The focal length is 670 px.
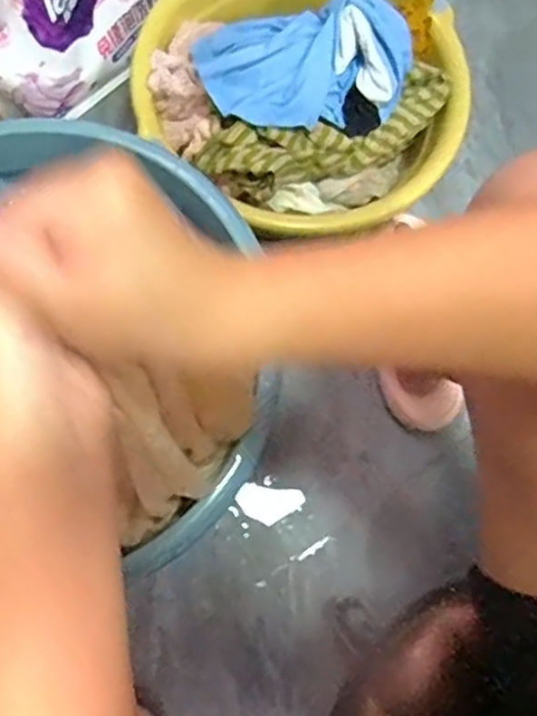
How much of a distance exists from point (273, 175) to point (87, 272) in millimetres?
464

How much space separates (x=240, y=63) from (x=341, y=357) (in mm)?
494

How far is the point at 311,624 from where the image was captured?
2.467ft

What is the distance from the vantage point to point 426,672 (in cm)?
55.2

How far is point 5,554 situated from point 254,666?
0.598 meters

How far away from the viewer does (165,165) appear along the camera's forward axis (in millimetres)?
653

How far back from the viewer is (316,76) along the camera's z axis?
0.693 m

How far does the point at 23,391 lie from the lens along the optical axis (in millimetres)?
227

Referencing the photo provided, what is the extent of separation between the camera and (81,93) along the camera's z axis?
82.7 cm

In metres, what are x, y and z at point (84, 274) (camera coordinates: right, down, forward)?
(-0.065, -0.029, 0.230)

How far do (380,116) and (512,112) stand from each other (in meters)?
0.312

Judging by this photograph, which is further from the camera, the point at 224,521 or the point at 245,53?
the point at 224,521

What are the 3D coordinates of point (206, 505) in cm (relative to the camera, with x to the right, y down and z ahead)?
(-7.3, 16.7, 77.4)

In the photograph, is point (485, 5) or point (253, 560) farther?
point (485, 5)

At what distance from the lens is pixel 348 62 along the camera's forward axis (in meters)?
0.696

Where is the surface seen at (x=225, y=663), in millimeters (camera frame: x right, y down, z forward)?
(-49, 331, 750)

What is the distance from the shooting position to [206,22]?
771 mm

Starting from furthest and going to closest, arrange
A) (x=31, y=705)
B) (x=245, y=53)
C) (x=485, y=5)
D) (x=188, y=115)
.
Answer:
(x=485, y=5)
(x=188, y=115)
(x=245, y=53)
(x=31, y=705)

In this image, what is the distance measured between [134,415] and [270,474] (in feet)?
1.470

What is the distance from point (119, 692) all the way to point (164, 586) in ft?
1.806

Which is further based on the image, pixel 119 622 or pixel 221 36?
pixel 221 36

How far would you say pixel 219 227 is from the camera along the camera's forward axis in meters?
0.654

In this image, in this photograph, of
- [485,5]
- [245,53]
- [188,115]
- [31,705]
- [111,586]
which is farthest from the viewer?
[485,5]
